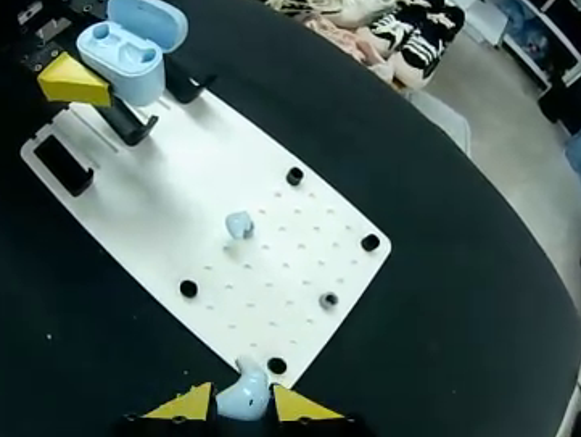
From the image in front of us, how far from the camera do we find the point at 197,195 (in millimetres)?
250

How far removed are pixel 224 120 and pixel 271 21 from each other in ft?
0.592

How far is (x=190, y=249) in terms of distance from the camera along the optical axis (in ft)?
0.769

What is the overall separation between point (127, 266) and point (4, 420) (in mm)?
167

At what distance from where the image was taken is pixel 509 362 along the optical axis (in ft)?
0.942

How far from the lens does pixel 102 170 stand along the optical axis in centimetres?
23.7

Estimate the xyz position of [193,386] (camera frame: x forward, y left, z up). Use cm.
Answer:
(20.9, 6.5, -11.7)

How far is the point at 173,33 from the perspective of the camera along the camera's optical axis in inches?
5.16

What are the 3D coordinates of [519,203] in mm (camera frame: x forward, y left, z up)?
(1555, -1255, 117)

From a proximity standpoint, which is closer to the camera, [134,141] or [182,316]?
[182,316]

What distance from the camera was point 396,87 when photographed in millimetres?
754

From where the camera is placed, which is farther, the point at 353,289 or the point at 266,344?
the point at 353,289

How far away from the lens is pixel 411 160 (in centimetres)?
33.4

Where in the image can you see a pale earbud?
(245, 391)

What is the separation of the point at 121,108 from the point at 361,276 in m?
0.229

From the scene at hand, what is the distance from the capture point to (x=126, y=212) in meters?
0.231

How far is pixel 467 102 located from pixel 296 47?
5.903 feet

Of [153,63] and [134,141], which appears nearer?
[153,63]
